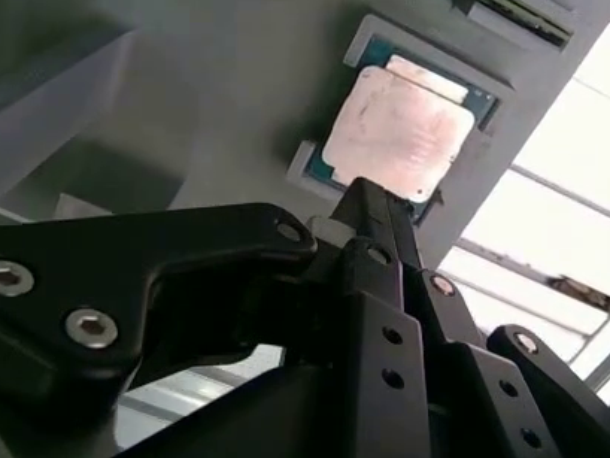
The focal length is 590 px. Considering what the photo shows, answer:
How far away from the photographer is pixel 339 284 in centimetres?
11.3

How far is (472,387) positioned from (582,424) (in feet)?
0.079

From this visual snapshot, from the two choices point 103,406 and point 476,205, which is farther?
point 476,205

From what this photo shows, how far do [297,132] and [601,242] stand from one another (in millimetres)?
135

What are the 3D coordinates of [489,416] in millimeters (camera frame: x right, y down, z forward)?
(27, 28, 85)

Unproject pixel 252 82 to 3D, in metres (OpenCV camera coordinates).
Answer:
(-0.018, -0.052, 0.212)

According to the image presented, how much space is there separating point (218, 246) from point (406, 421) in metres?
0.044

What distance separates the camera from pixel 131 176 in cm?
23.3

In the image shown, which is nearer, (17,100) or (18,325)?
(18,325)

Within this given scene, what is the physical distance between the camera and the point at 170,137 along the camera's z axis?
224 mm

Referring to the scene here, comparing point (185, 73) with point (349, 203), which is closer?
point (349, 203)

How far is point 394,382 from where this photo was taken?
0.087 meters

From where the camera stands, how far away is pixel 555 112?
0.215 m

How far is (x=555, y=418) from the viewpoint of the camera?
103 mm

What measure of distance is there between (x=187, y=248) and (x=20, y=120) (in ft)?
0.248

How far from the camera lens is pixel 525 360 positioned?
0.365ft

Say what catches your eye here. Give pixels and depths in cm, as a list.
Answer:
- cpu (395, 135): 20.2 cm

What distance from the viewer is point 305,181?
21.6 centimetres
